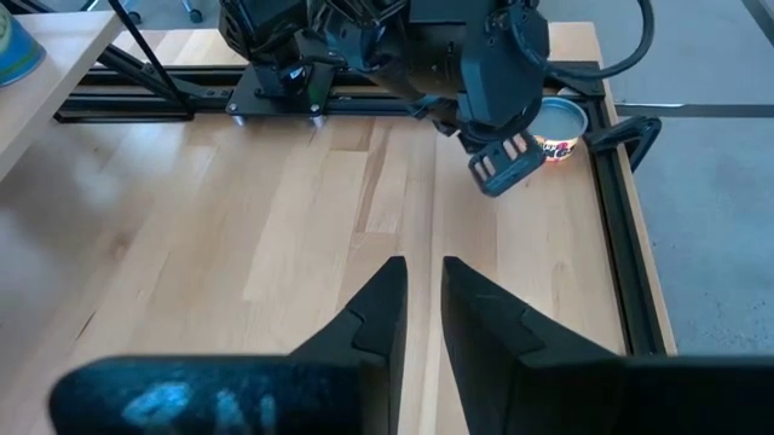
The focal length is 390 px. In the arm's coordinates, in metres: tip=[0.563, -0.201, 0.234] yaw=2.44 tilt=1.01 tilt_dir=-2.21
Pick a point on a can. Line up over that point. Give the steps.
Can: pixel (22, 53)
Going straight down, the gripper lands at: (430, 421)
Error right in the image ≈ -0.340 m
Error up in the image ≈ 0.266 m
Image right, in the arm's axes = (cos(yaw), sin(yaw)) = (cos(2.44), sin(2.44)) = (-0.764, 0.645)
Image up, in the arm's axes = (-sin(yaw), cos(yaw)) = (-0.645, -0.764)
Move = error right · image right + error up · image up = -0.340 · (-0.764, 0.645) + 0.266 · (-0.645, -0.764) = (0.088, -0.423) m
Goal = tip + move = (0.563, -0.201) + (0.088, -0.423) = (0.651, -0.624) m
Distance to move = √(0.088² + (-0.423)²) = 0.432 m
Lined up before the move (within 0.02 m)? 0.432 ≥ 0.02, so no
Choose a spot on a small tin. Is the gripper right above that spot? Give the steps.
Small tin: pixel (560, 125)
Going straight down, the gripper lands at: (430, 421)
Error right in the image ≈ 0.151 m
Error up in the image ≈ 0.266 m
Image right, in the arm's axes = (cos(yaw), sin(yaw)) = (cos(2.44), sin(2.44)) = (-0.764, 0.645)
Image up, in the arm's axes = (-sin(yaw), cos(yaw)) = (-0.645, -0.764)
Move = error right · image right + error up · image up = 0.151 · (-0.764, 0.645) + 0.266 · (-0.645, -0.764) = (-0.287, -0.106) m
Goal = tip + move = (0.563, -0.201) + (-0.287, -0.106) = (0.276, -0.307) m
Distance to move = √((-0.287)² + (-0.106)²) = 0.306 m
Lined up (within 0.02 m)? 0.306 ≥ 0.02, so no
